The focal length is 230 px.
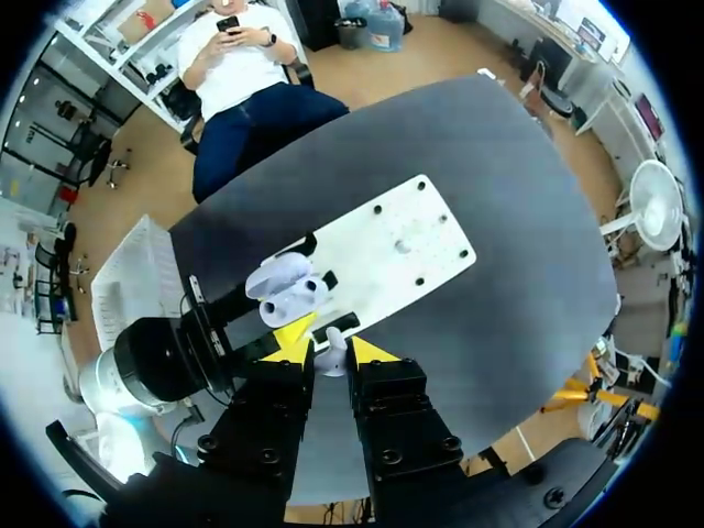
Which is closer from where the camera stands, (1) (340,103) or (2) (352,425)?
(2) (352,425)

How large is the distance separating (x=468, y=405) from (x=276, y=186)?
49.0cm

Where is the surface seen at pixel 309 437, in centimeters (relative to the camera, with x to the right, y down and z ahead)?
(-4.9, 30.4, 30.3)

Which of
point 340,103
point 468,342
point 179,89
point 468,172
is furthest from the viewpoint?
point 179,89

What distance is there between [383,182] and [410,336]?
23.8cm

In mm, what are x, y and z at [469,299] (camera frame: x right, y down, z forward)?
(193, 64, 304)

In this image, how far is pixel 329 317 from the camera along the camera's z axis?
1.066 feet

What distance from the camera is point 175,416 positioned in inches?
13.23

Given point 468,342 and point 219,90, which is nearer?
point 468,342

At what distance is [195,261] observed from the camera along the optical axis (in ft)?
1.262

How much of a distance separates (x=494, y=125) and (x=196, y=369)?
0.593 m

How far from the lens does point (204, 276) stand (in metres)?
0.376

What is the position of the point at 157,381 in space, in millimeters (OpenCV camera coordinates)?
(-125, 86, 107)

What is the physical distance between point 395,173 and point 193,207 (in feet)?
4.843

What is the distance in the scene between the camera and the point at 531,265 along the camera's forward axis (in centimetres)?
29.2

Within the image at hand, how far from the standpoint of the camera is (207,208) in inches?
15.72

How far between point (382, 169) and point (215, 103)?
0.831 m

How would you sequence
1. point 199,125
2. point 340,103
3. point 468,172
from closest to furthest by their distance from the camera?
1. point 468,172
2. point 340,103
3. point 199,125

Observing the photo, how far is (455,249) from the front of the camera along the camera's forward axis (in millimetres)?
313

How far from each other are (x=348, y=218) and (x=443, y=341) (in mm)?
233

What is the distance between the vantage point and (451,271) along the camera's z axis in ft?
1.017

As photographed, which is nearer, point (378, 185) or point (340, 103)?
point (378, 185)

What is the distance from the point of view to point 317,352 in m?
0.322
